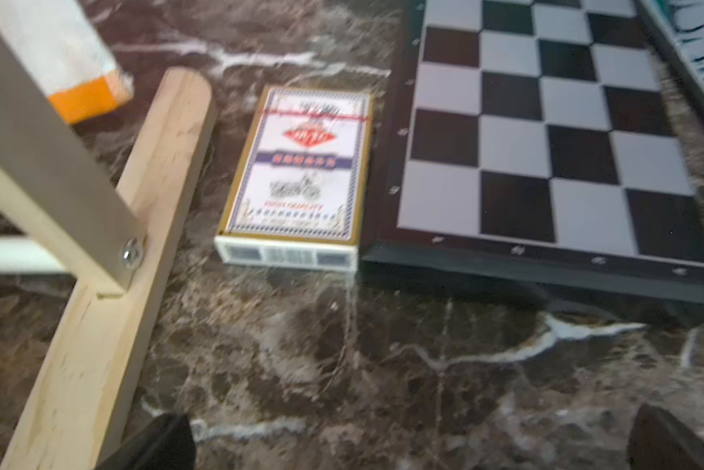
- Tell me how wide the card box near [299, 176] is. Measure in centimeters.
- Around 5.7 centimeters across.
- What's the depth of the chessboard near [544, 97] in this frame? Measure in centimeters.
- The camera is 22.2 centimeters from the chessboard near [544, 97].
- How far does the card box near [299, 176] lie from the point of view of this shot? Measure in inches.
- It's roughly 7.8 inches from the lens.
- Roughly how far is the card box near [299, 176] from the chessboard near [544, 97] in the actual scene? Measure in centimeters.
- The distance is about 12.6 centimeters.
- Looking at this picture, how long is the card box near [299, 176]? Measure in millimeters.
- I'd say 87 millimeters.
